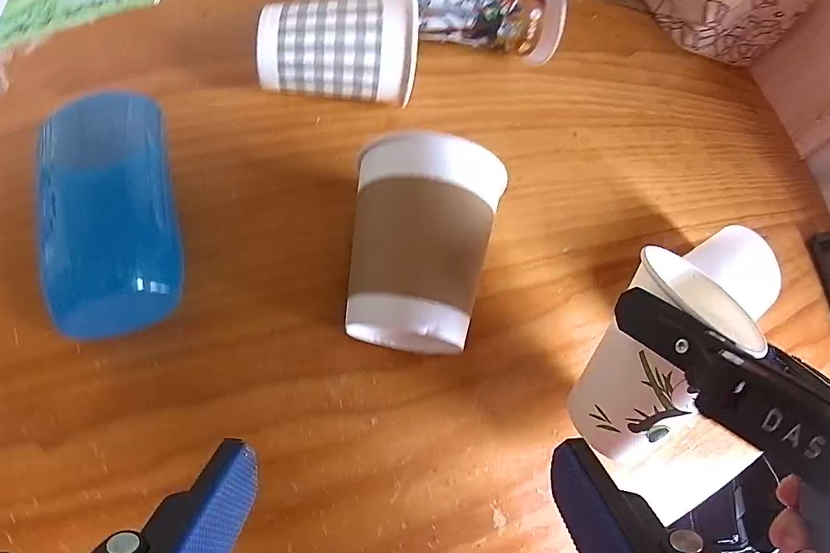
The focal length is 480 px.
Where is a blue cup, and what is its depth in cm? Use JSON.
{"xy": [108, 224], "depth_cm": 16.1}
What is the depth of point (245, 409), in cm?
20.5
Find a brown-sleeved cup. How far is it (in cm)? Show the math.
Location: (430, 189)
Endpoints: (355, 227), (484, 255)
Apparent size = √((484 - 355)² + (255 - 227)²) = 132 px
Real size ≈ 5.6 cm
Depth = focal length · real size / apparent size = 480 · 5.6 / 132 = 20.4 cm
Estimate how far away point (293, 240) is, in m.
0.234
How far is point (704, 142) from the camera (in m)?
0.359
